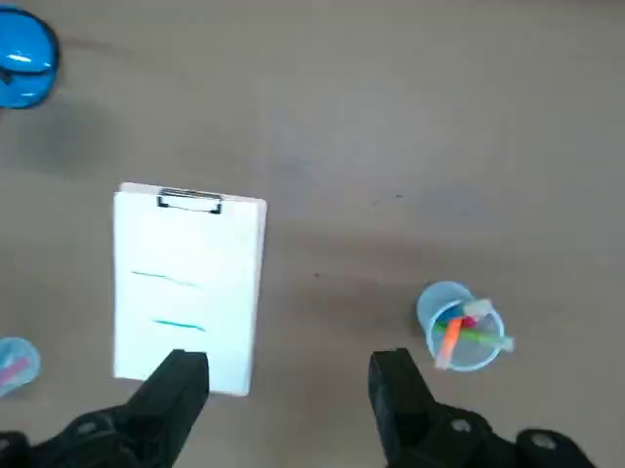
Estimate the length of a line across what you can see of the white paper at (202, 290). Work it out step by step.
Real size ≈ 22.7 cm
Edge pixels: (114, 282), (258, 296)
Apparent size = sqrt((258 - 114)^2 + (296 - 282)^2) = 145 px
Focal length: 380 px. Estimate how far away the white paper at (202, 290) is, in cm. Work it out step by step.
Distance from the camera = focal length * real size / apparent size = 380 * 22.7 / 145 = 59.5 cm
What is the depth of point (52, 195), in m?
0.57
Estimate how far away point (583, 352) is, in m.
0.53
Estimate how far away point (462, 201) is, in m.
0.52
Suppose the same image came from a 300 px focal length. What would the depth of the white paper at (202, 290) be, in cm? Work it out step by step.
Distance from the camera = focal length * real size / apparent size = 300 * 22.7 / 145 = 47.0 cm
